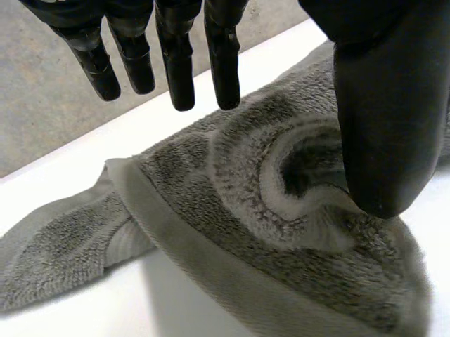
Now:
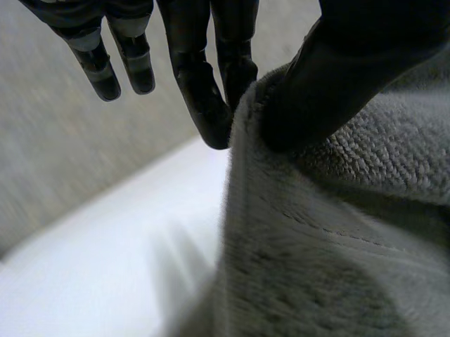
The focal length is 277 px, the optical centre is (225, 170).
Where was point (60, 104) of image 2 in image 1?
[13, 48]
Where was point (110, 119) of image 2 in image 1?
[67, 68]
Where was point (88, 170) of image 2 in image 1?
[45, 118]
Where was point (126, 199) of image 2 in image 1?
[78, 146]
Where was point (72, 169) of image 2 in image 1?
[28, 116]
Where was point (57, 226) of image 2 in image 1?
[14, 171]
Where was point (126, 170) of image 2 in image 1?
[85, 121]
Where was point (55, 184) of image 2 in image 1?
[11, 129]
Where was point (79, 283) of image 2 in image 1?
[14, 207]
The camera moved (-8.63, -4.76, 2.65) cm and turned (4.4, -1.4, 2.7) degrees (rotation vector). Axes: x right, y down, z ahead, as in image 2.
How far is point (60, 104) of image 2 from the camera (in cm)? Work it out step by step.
In image 1: (13, 48)
Lens distortion: small
Without the rotation = (13, 48) rotated by (-4.4, 1.4, -2.7) degrees = (25, 84)
Parallax in x = 25 − 60 = -35 px
Pixels from centre = 25 − 225 = -200 px
Depth = (focal length × move right − pixels from centre × move ahead) ÷ parallax = (277 × (-8.63) − (-200) × 2.65) ÷ (-35) = (-2390.51 − (-530)) ÷ (-35) = -1860.51 ÷ (-35) = 53.2 cm
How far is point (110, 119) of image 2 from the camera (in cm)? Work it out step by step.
In image 1: (67, 68)
Lens distortion: small
Without the rotation = (67, 68) rotated by (-4.4, 1.4, -2.7) degrees = (75, 100)
Parallax in x = 75 − 110 = -35 px
Pixels from centre = 75 − 225 = -150 px
Depth = (focal length × move right − pixels from centre × move ahead) ÷ parallax = (277 × (-8.63) − (-150) × 2.65) ÷ (-35) = (-2390.51 − (-397.5)) ÷ (-35) = -1993.01 ÷ (-35) = 56.9 cm
